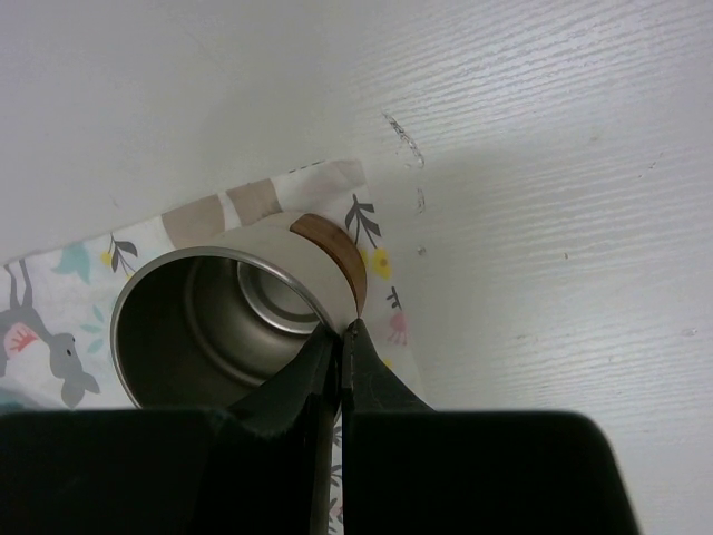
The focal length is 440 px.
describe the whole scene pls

A wrist camera view shows a white cup with a bare metal interior and a brown band near its base, on a white cloth printed with animals and plants. The cloth lies on a pale, wood-grained surface with a few scuff marks. Black gripper fingers come in from the bottom of the frame and meet at the cup's rim.

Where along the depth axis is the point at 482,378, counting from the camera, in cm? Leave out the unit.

21.1

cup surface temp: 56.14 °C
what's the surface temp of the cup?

56.14 °C

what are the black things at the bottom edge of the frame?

They're the gripper's fingers.

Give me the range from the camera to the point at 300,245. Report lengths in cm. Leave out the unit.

16.2

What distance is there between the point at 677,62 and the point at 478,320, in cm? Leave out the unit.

12.6

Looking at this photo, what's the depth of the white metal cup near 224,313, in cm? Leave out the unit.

19.1

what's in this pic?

A metal-lined cup with a white outside sits on a patterned cloth on a pale surface, with dark gripper fingers at its rim.

